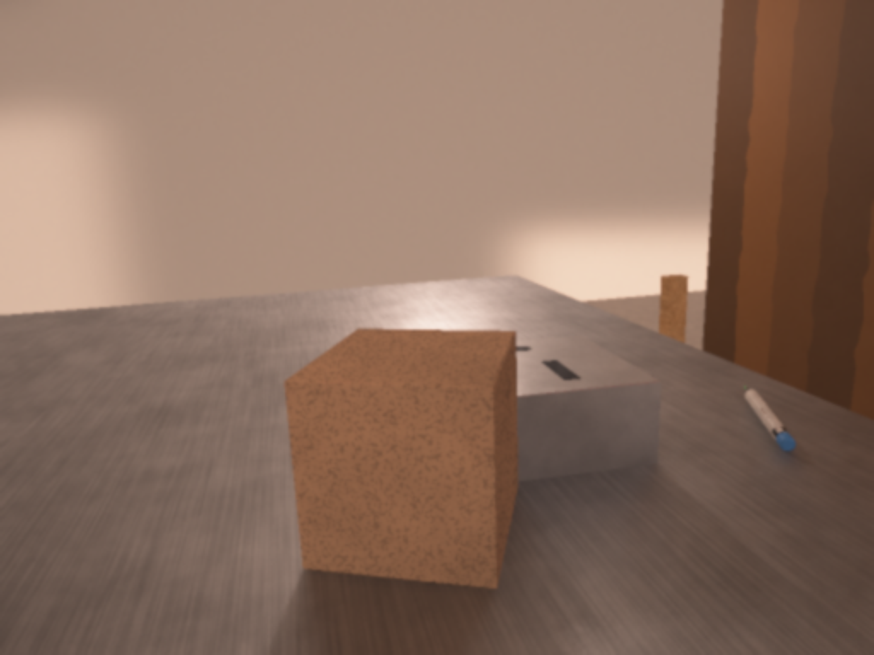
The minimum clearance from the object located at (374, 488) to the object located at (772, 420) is 5.7 inches.
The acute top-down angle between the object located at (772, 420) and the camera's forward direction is 13 deg.
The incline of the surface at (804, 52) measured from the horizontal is 90 deg.
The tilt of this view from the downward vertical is 76 deg.
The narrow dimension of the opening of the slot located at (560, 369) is 0.4 inches.
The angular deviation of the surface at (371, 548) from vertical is 0 deg.
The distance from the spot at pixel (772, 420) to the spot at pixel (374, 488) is 9.6 inches.
